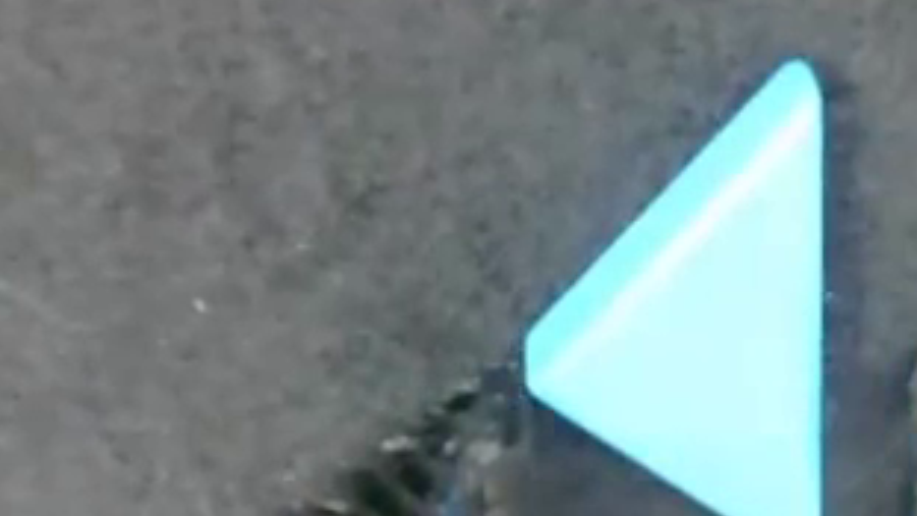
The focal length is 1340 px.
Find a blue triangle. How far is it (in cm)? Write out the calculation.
Location: (679, 349)
Edge pixels: (544, 315), (821, 315)
Size in pixels = 821 − 544 = 277 px
Real size ≈ 2.5 cm
Distance = focal length × real size / size in pixels = 1340 × 2.5 / 277 = 12.1 cm
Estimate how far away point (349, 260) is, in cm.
11.7
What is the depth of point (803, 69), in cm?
11.3
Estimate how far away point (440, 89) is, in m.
0.11
